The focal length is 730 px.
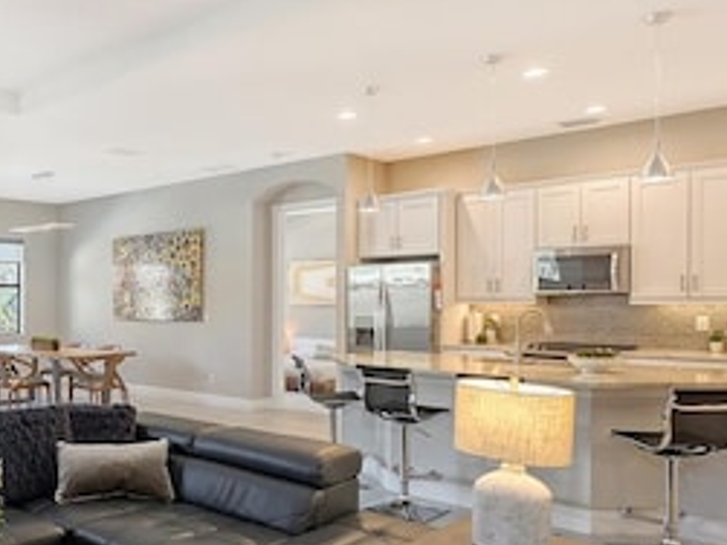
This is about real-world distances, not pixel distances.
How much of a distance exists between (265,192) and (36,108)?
345cm

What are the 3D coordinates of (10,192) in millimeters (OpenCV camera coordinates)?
(-4857, -1129, 9291)

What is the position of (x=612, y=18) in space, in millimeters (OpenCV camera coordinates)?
(1236, -1350, 4532)

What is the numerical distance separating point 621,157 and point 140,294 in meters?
5.68

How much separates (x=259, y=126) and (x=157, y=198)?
3.47 m

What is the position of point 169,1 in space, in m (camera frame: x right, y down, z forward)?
(-1.12, -1.54, 4.10)

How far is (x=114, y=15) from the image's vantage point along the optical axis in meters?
4.22

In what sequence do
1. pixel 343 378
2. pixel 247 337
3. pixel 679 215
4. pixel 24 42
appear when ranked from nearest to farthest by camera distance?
pixel 24 42 < pixel 343 378 < pixel 679 215 < pixel 247 337

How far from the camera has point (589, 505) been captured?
4554mm

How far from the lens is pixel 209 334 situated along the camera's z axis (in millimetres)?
8837

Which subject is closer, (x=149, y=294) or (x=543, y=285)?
(x=543, y=285)

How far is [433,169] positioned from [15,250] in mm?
5972

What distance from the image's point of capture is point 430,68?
5152 millimetres

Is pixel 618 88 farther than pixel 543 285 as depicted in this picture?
No

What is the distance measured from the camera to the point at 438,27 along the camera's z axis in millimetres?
4418

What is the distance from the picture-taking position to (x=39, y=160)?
724 centimetres

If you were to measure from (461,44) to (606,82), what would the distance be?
58.2 inches

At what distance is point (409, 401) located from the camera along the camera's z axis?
467cm

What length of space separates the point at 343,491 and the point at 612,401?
6.55ft

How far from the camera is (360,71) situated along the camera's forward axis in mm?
5096

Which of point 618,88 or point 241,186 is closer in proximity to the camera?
point 618,88

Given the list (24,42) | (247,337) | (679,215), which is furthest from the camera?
(247,337)

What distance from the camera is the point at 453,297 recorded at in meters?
7.76
